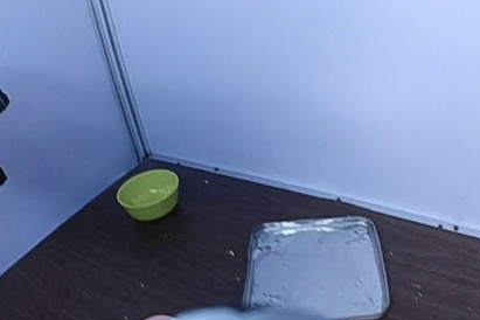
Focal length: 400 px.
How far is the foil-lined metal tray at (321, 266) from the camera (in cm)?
55.9
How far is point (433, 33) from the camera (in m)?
0.44
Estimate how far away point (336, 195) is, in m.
0.68
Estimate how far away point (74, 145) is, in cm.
76.9
